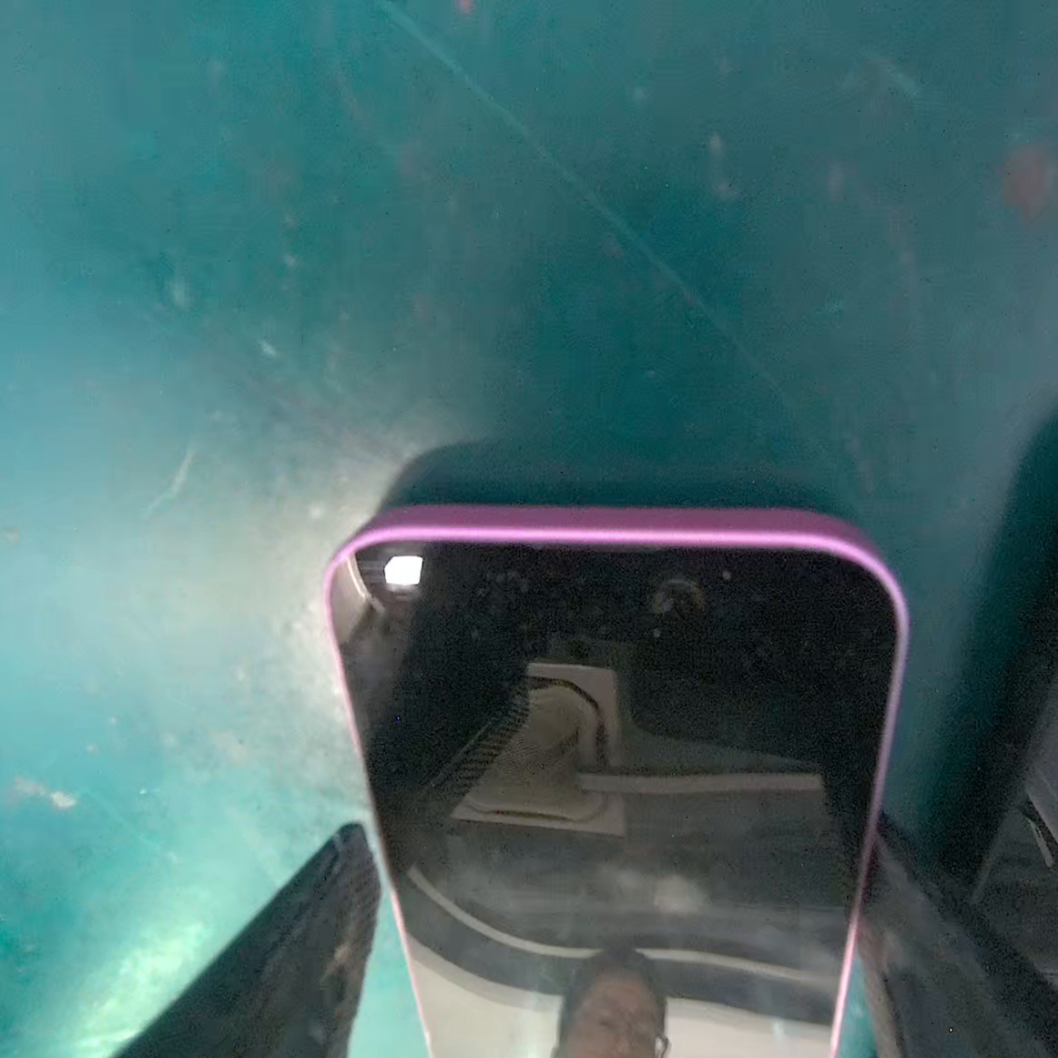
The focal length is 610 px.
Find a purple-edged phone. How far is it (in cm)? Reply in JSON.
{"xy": [624, 680], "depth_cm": 7.7}
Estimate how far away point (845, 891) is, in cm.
8.6
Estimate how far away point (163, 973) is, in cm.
12.8
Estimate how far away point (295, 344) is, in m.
0.077
